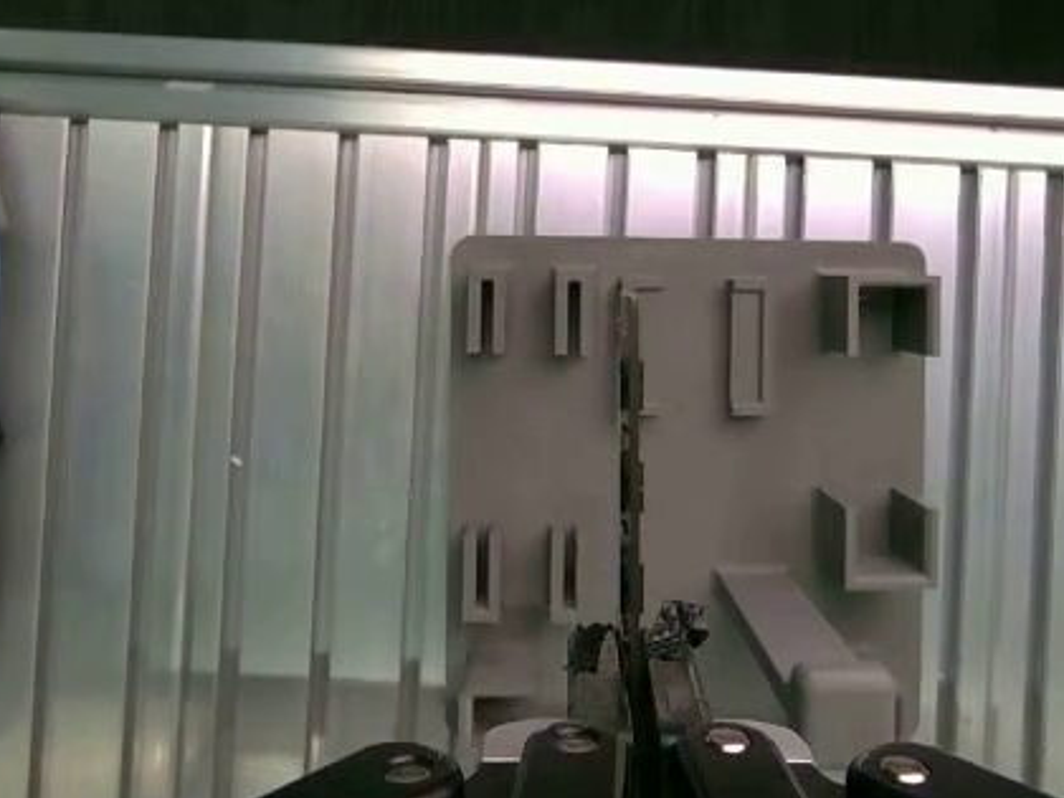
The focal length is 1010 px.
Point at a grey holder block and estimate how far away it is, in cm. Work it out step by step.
Position in the image: (885, 545)
Edge pixels: (817, 540), (938, 540)
Size in the image = 938 − 817 = 121 px
Actual size ≈ 4.9 cm
Depth = focal length × actual size / size in the image = 1010 × 4.9 / 121 = 40.9 cm
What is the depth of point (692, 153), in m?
0.446
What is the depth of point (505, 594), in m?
0.431
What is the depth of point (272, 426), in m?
0.437
